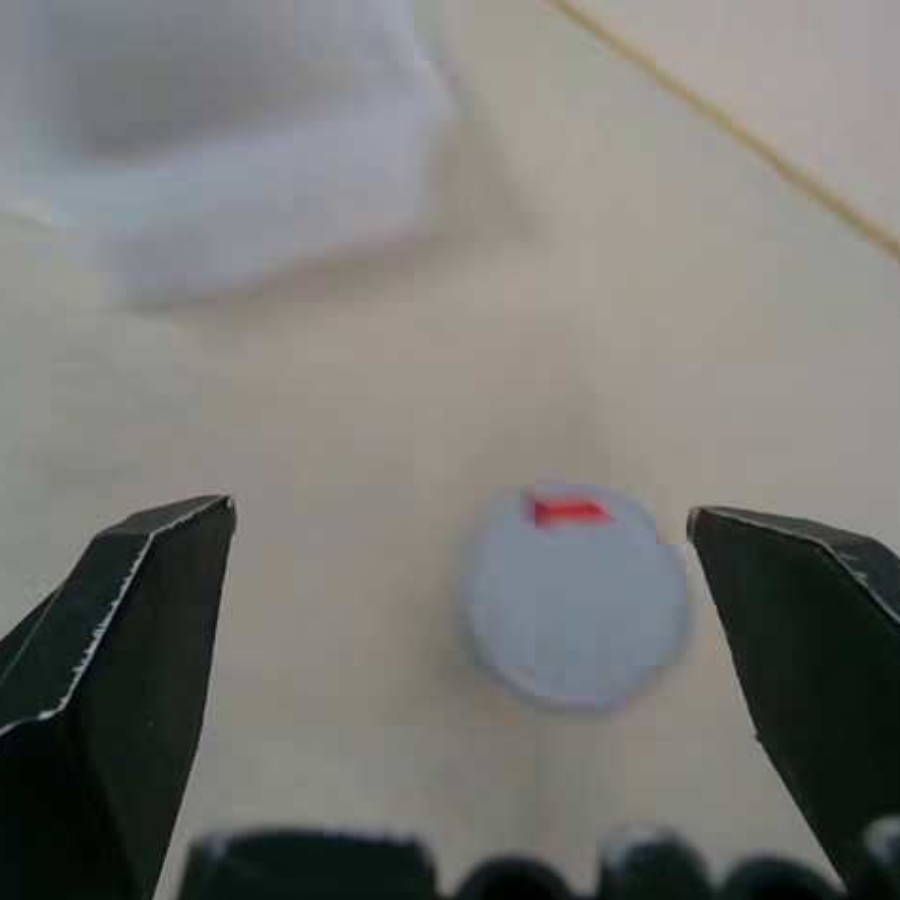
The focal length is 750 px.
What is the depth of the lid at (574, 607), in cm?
17.1
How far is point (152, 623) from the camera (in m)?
0.072
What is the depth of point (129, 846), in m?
0.065
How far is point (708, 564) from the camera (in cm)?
9.9
